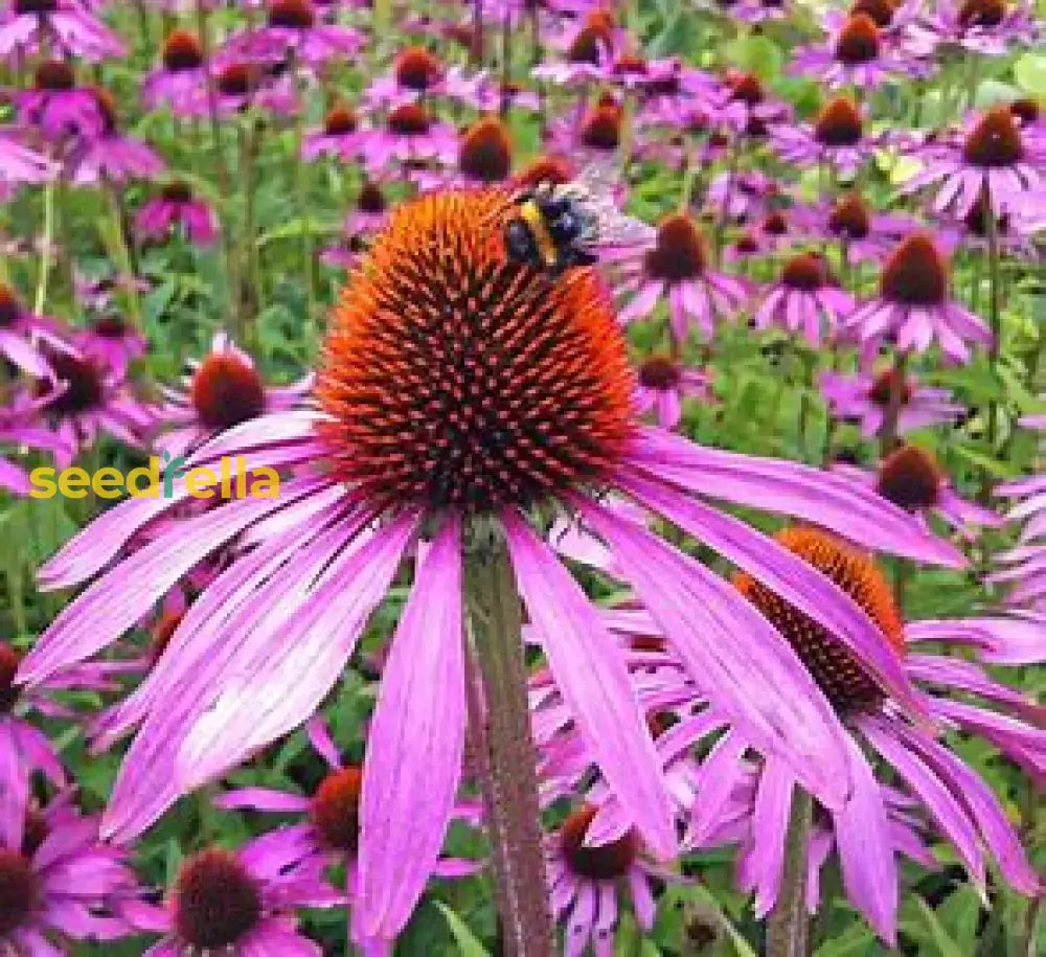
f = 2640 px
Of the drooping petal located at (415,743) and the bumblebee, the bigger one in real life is the drooping petal.
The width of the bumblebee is 1.0 centimetres.
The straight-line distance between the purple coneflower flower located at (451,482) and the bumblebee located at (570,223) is 3.5 centimetres.
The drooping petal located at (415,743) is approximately 1.0 centimetres in width.
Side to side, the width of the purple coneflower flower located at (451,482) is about 10.0 centimetres.
